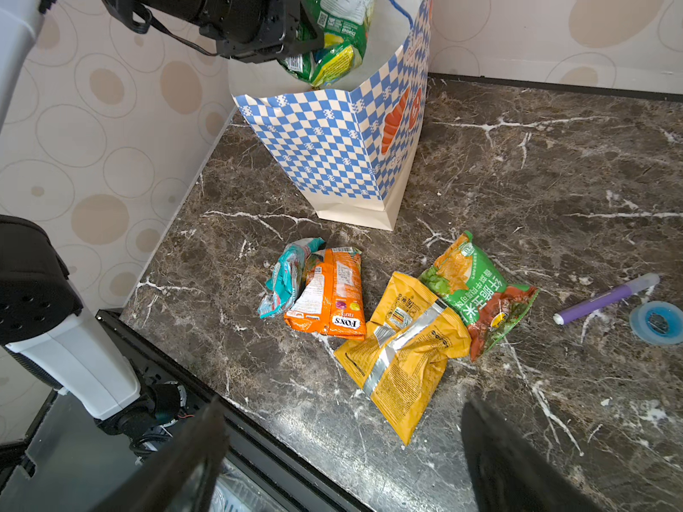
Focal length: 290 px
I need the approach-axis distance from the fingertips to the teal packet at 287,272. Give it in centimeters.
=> 31.7
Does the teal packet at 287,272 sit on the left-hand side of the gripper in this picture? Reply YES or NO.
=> YES
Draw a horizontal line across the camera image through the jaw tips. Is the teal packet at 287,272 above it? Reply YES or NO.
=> YES
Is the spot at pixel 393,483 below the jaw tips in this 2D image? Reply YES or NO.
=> YES
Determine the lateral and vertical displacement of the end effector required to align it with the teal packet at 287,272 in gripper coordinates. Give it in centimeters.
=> left by 8.9 and down by 13.2
